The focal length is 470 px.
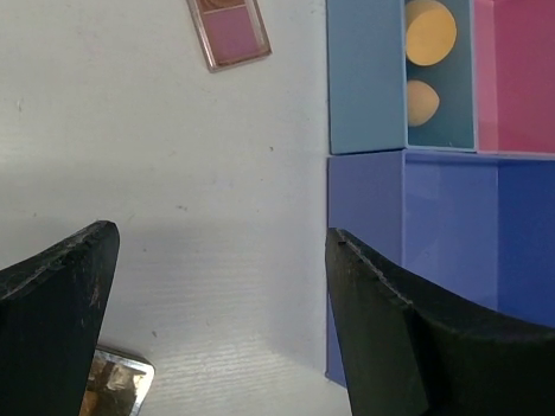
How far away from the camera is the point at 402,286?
97 millimetres

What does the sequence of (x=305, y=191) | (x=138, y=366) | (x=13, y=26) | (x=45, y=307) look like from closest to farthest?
(x=45, y=307)
(x=13, y=26)
(x=138, y=366)
(x=305, y=191)

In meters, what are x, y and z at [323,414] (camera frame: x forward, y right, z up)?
(0.356, 0.033, -0.153)

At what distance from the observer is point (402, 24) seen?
289mm

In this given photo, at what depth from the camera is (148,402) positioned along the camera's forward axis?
10.87 inches

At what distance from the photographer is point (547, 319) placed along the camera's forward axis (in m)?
0.44

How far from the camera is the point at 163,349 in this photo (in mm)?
279

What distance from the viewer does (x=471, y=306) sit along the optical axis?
89mm

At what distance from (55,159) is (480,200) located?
383mm

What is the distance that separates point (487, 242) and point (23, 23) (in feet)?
1.42

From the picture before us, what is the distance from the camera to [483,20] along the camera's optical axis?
1.505 feet

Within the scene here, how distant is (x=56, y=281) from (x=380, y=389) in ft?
0.24

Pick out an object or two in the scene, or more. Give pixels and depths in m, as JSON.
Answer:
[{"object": "brown palette", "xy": [109, 400], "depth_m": 0.255}, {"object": "sponges", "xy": [431, 30], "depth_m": 0.321}]

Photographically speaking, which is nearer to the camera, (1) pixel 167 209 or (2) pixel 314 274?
(1) pixel 167 209

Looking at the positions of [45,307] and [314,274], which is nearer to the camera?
[45,307]

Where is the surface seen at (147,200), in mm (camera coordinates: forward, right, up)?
(270, -77, 4)

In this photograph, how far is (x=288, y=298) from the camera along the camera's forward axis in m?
0.33

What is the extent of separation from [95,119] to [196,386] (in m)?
0.17
